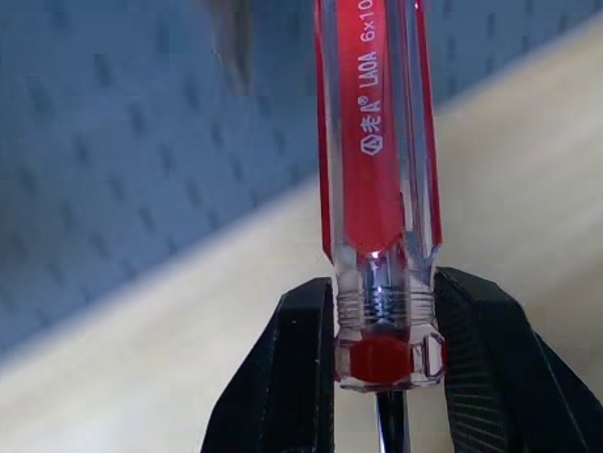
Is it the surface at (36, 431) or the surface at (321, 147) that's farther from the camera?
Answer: the surface at (36, 431)
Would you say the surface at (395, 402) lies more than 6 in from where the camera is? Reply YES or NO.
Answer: NO
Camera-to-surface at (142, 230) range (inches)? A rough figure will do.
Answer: 11 in
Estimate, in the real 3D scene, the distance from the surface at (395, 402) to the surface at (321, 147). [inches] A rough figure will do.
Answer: 2 in
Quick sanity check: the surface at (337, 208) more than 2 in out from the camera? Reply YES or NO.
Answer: YES
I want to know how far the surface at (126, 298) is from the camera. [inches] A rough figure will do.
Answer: 11 in
